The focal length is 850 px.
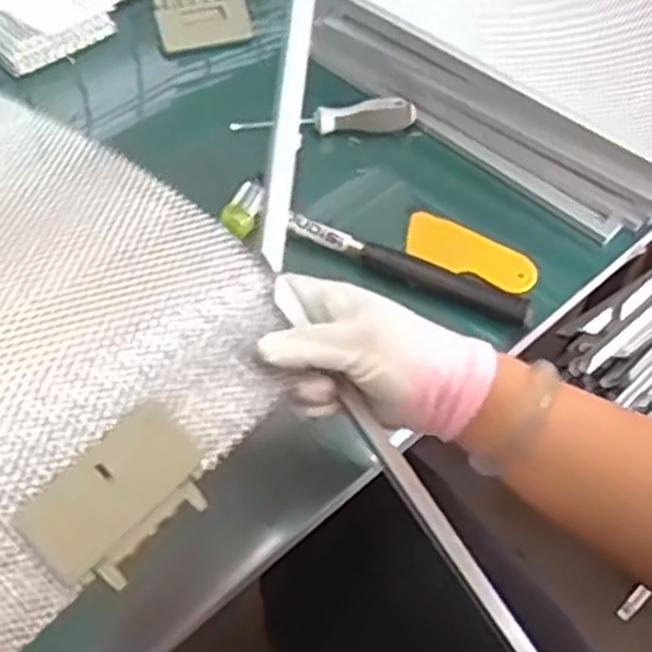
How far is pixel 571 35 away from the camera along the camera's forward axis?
37.84 inches

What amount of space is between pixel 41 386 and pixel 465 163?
1.441ft

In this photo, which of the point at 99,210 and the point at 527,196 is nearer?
the point at 99,210

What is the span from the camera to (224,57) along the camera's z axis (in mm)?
759

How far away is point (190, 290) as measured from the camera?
456 mm

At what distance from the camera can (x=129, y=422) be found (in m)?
0.419

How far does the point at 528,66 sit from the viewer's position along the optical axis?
3.379ft

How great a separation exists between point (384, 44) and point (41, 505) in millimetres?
486

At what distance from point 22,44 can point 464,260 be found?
0.426m

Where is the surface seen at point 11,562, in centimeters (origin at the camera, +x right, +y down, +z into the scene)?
(-13.8, 10.3, 38.1)

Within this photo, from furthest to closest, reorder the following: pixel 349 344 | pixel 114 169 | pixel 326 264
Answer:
1. pixel 326 264
2. pixel 114 169
3. pixel 349 344

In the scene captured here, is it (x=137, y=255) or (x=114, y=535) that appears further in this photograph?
(x=137, y=255)

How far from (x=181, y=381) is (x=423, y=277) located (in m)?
0.257

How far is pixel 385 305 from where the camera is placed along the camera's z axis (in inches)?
18.82

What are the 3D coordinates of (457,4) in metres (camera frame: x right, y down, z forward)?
(0.161, -0.392, 1.008)

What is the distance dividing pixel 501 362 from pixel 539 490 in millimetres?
77

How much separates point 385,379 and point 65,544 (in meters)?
0.176

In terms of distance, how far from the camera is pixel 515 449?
1.596ft

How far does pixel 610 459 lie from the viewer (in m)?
0.472

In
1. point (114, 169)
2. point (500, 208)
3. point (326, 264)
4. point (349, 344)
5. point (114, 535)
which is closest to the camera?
point (114, 535)

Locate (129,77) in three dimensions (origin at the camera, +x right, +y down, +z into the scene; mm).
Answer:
(-179, -227, 759)

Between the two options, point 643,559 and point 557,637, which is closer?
point 643,559

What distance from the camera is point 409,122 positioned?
722mm
